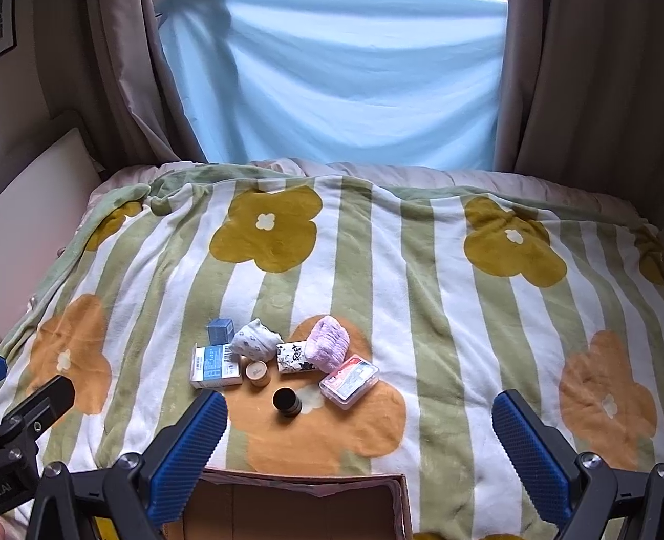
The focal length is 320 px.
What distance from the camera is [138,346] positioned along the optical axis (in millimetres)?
486

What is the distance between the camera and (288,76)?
0.90 meters

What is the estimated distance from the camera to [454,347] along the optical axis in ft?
1.49

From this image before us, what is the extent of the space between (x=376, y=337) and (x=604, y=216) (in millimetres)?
774

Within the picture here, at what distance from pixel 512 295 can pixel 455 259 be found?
133 mm

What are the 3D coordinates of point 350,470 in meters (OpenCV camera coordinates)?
(0.020, 0.257, 0.346)

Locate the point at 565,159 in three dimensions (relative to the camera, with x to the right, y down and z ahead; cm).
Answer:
(72.7, -38.0, 74.9)

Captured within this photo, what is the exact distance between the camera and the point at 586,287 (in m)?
0.49

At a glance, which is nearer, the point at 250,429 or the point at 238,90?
the point at 250,429

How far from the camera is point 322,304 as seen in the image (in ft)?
1.74

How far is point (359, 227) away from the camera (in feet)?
2.14

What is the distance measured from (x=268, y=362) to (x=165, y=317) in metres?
0.22

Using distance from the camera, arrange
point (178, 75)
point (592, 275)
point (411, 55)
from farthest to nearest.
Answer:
point (178, 75) > point (411, 55) > point (592, 275)

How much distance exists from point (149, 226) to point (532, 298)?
2.768ft

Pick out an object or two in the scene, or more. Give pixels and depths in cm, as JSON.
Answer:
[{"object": "box", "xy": [297, 533], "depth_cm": 28.7}, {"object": "light blue cloth", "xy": [338, 77], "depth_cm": 86.7}]

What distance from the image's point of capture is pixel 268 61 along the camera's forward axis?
87.3 cm

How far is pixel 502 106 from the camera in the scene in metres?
0.76
